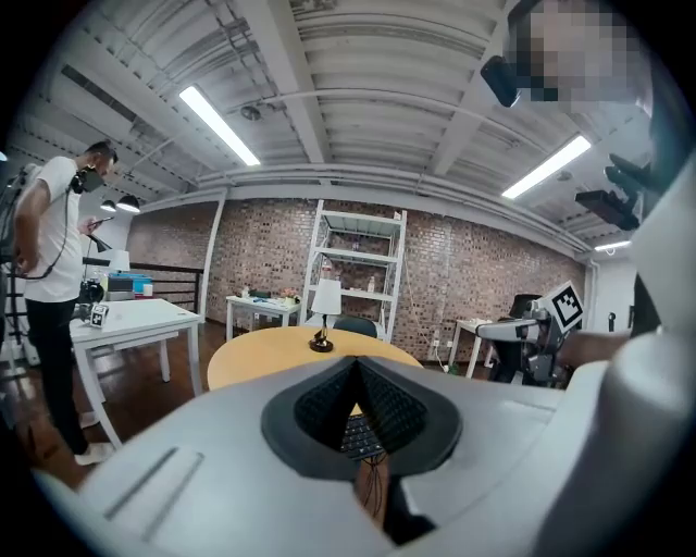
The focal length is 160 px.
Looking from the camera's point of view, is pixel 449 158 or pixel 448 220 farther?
pixel 448 220

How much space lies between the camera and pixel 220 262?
250.5 cm

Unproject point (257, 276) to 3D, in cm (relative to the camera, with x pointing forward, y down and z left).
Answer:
(245.7, -1.6, 153.7)

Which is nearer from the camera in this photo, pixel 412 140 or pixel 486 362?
pixel 412 140

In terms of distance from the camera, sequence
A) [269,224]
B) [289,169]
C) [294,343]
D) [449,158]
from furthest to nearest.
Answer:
[269,224] > [289,169] > [449,158] > [294,343]

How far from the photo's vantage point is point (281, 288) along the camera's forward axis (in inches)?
95.53

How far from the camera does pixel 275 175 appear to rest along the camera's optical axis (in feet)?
6.968

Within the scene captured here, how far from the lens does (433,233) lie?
7.471 ft

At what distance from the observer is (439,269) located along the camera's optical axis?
2.255 meters

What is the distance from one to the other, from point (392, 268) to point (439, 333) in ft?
4.046

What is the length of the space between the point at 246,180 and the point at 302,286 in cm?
206.3

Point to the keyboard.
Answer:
[359,435]

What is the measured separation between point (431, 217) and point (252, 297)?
2.750m

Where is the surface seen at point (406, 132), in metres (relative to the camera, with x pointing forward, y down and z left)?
(1.507, -1.727, -0.645)

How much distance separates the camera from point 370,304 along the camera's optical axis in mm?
2317

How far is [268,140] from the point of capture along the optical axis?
1.839m

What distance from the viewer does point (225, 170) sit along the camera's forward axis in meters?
2.017

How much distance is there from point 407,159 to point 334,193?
47.25 inches
